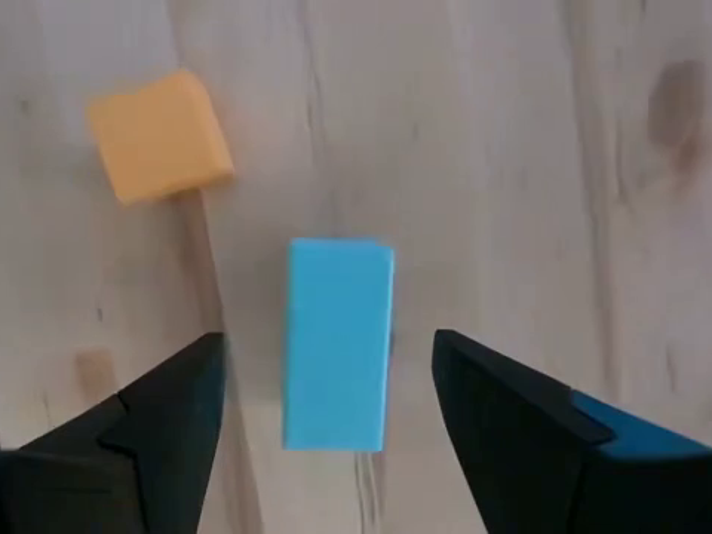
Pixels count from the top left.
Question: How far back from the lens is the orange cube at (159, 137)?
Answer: ~13.1 cm

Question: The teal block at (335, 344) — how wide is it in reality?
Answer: ~2.9 cm

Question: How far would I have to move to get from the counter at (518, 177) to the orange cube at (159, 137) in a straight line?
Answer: ~11.3 cm

